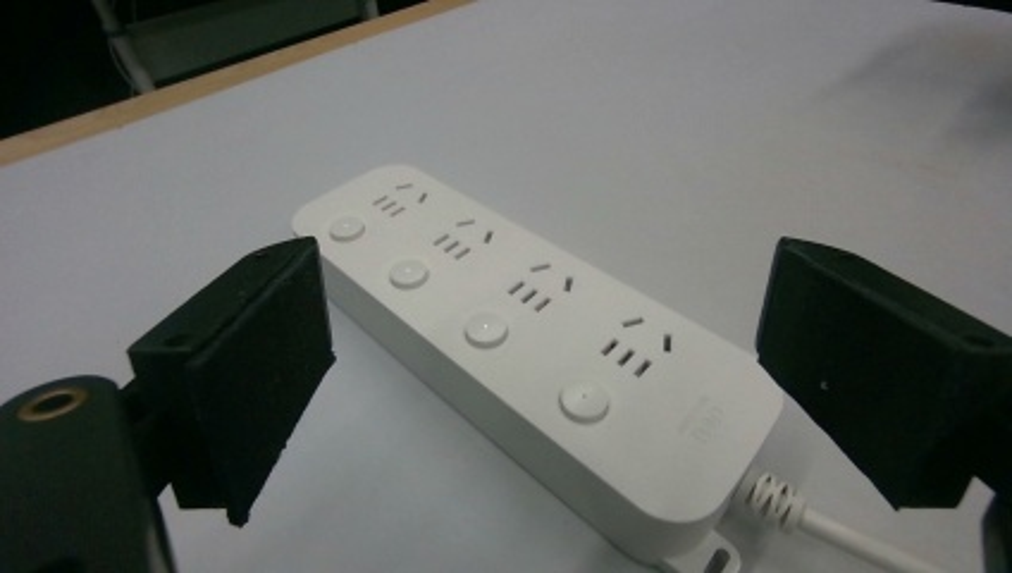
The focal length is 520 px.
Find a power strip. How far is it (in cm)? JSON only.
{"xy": [619, 399], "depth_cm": 15.5}
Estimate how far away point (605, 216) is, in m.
0.274
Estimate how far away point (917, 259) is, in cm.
24.0
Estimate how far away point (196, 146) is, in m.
0.345
